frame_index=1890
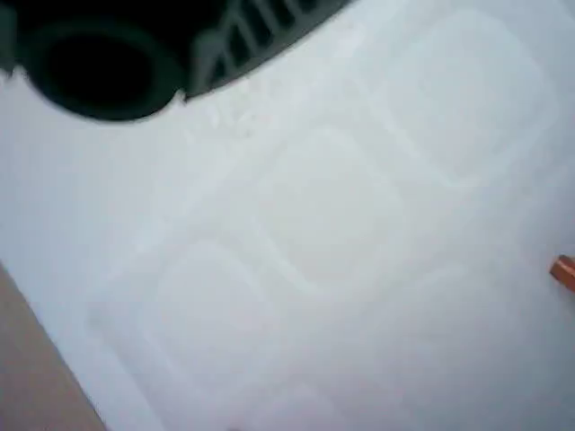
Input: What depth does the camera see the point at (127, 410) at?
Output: About 29.3 centimetres.
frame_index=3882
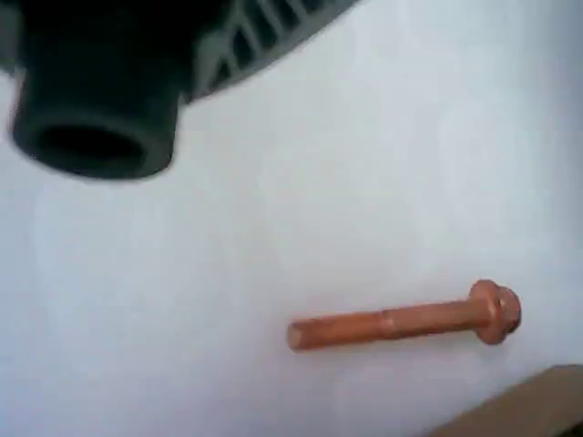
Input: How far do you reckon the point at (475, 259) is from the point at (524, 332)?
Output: About 5.1 centimetres.
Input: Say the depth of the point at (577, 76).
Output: About 21.8 centimetres.
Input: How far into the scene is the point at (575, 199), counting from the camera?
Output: About 22.6 centimetres.
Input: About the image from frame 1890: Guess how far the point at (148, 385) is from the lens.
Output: About 30.3 centimetres.
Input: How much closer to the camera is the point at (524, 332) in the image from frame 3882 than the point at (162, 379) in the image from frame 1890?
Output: 6.6 centimetres.
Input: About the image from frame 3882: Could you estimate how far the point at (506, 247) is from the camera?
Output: About 23.8 centimetres.
